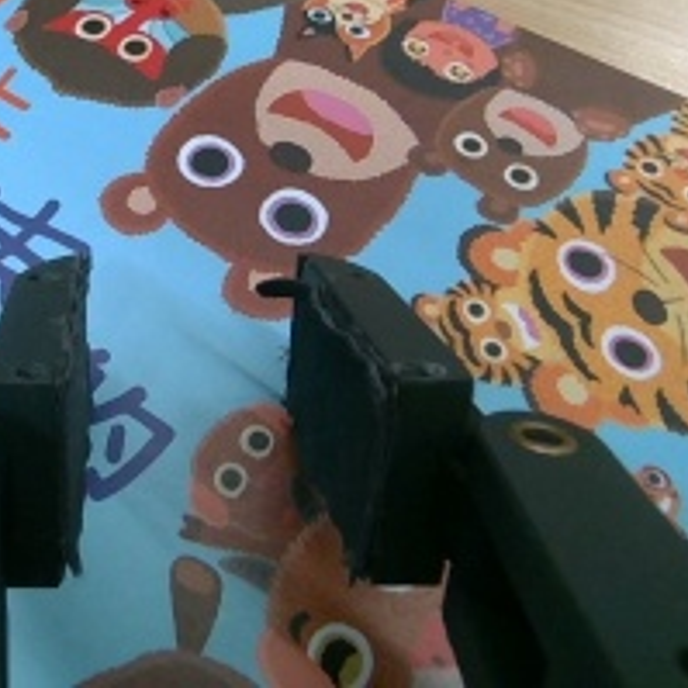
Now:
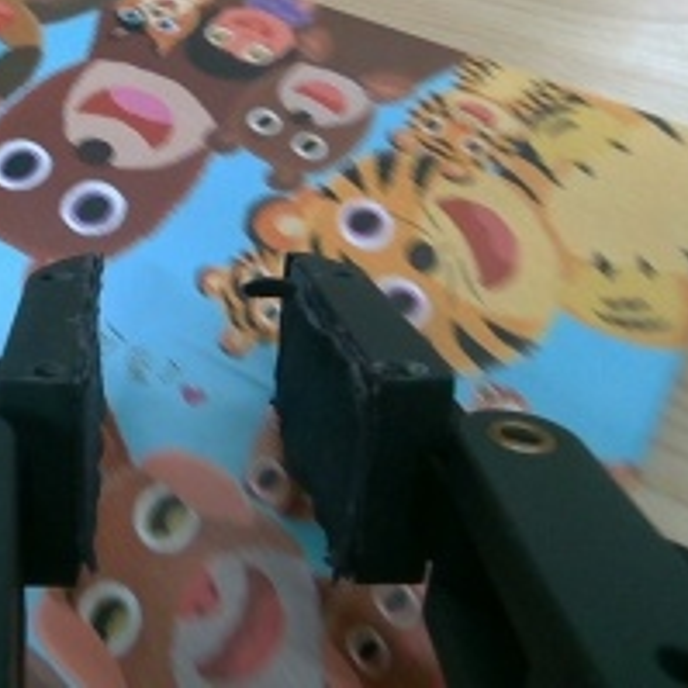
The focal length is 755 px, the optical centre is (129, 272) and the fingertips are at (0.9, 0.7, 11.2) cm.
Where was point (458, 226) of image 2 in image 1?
[684, 278]
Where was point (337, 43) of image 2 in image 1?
[542, 70]
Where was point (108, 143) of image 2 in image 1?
[304, 149]
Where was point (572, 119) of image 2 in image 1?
out of view
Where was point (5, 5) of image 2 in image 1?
out of view
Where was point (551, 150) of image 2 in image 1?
out of view
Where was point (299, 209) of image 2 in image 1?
[514, 242]
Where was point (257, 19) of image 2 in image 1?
[456, 35]
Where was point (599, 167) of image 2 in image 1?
out of view
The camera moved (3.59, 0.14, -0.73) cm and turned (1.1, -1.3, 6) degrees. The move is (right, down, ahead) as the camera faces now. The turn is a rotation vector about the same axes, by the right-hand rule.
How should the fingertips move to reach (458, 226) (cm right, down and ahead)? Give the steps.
Match in image 1: (684, 278)
Lens distortion: small
Without the rotation = (684, 278) rotated by (-1.1, 1.3, -6) degrees = (709, 233)
Shift in x = 709 - 458 = 251 px
Pixels from centre = 709 - 129 = 580 px
Depth = (focal length * move right - pixels from centre * move ahead) / shift = (755 * 3.59 - 580 * (-0.73)) / 251 = (2710.45 - (-423.4)) / 251 = 3133.85 / 251 = 12.5 cm
Right of the camera = (x - centre x) * depth / focal length = (458 - 129) * 12.5 / 755 = 5.4 cm
Down from the camera = (y - centre y) * depth / focal length = (226 - 272) * 12.5 / 755 = -0.8 cm
From the fingertips = (right, down, depth) - fingertips = (5.4, -0.8, 12.5) - (0.9, 0.7, 11.2) = (4.5, -1.5, 1.3) cm
Between the fingers? no
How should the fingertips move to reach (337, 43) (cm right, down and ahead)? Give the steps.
Match in image 1: (542, 70)
Lens distortion: small
Without the rotation = (542, 70) rotated by (-1.1, 1.3, -6) degrees = (539, 40)
Shift in x = 539 - 337 = 202 px
Pixels from centre = 539 - 129 = 410 px
Depth = (focal length * move right - pixels from centre * move ahead) / shift = (755 * 3.59 - 410 * (-0.73)) / 202 = (2710.45 - (-299.3)) / 202 = 3009.75 / 202 = 14.9 cm
Right of the camera = (x - centre x) * depth / focal length = (337 - 129) * 14.9 / 755 = 4.1 cm
Down from the camera = (y - centre y) * depth / focal length = (43 - 272) * 14.9 / 755 = -4.5 cm
From the fingertips = (right, down, depth) - fingertips = (4.1, -4.5, 14.9) - (0.9, 0.7, 11.2) = (3.2, -5.2, 3.7) cm
Between the fingers? no
